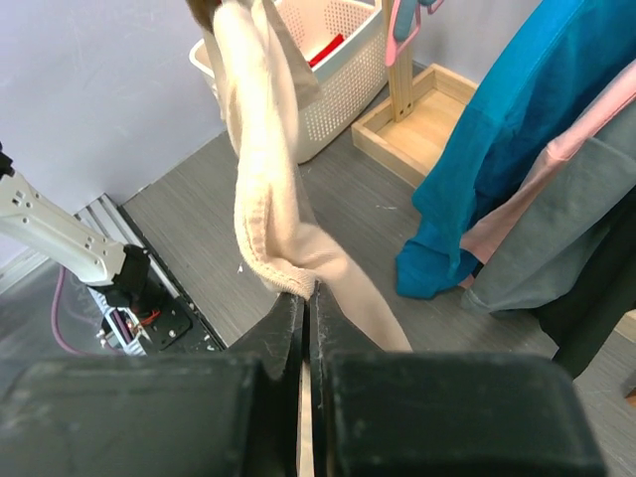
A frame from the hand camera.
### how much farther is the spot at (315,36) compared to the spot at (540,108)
Approx. 24.5 inches

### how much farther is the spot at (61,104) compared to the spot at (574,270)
Approx. 14.2 inches

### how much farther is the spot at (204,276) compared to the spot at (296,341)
Approx. 24.6 inches

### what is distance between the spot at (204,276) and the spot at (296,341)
Approx. 25.8 inches

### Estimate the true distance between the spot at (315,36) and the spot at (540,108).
Approx. 29.8 inches

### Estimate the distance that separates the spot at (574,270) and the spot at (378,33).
Approx. 22.5 inches

